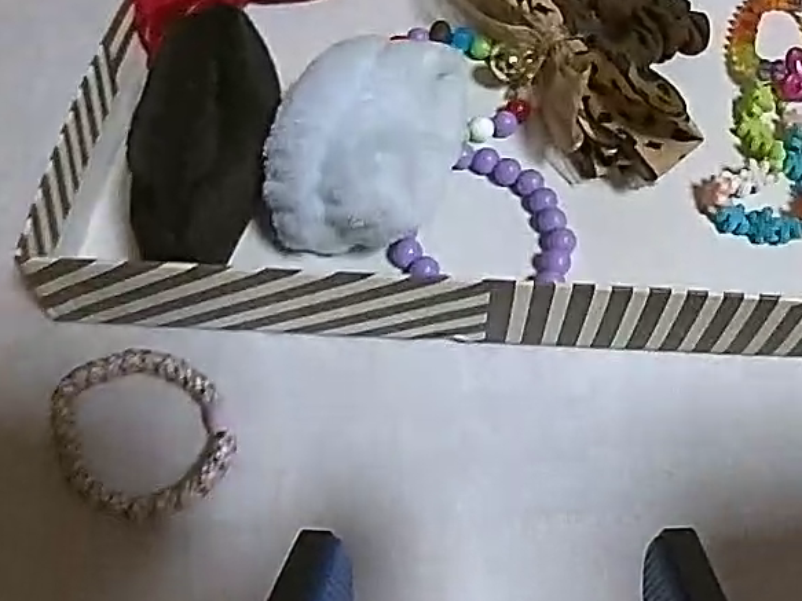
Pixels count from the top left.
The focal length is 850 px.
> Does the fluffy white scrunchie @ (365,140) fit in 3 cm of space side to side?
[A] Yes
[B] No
B
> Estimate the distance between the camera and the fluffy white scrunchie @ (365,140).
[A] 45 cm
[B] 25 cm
B
